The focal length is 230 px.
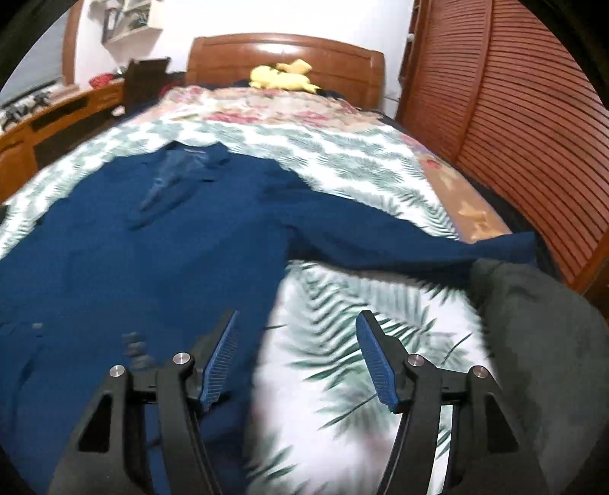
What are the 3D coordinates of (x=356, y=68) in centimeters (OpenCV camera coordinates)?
(42.6, -136.0, 128.4)

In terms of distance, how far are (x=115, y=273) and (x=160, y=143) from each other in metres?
0.480

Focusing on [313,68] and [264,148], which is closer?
[264,148]

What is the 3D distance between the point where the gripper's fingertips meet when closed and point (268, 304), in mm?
77

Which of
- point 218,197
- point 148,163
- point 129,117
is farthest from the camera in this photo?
point 129,117

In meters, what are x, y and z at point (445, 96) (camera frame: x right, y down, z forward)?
(0.682, -0.733, 0.742)

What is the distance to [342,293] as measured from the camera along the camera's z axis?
0.237m

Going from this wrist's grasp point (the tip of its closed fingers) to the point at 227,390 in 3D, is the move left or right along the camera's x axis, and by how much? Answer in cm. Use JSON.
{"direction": "left", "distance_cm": 5.0}

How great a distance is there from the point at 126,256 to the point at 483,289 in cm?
40.8

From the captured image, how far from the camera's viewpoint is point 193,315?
0.177 m

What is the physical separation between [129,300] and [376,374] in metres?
0.212

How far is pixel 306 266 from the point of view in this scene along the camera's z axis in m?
0.257

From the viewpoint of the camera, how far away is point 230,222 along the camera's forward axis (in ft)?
0.883

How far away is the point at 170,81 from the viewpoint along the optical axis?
45.33 inches

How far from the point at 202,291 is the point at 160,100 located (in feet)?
5.039

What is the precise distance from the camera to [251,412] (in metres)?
0.138

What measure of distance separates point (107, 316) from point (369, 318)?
0.217 m

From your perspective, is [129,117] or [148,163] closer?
[148,163]

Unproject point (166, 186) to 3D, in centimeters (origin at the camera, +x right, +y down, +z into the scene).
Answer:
(-22.2, -11.4, 33.9)

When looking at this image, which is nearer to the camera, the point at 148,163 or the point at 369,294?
the point at 369,294

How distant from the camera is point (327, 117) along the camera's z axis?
98.2cm

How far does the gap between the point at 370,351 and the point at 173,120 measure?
0.979m

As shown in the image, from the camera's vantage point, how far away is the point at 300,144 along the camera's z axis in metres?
0.558

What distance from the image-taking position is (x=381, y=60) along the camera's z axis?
1.243 m

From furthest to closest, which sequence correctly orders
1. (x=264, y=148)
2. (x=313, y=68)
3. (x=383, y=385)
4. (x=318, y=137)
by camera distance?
(x=313, y=68) → (x=318, y=137) → (x=264, y=148) → (x=383, y=385)

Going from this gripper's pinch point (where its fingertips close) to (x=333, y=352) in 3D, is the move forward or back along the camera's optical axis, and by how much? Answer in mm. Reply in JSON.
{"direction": "forward", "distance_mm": 59}

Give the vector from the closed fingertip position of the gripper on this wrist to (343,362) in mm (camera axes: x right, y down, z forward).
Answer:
(37, 55, 52)
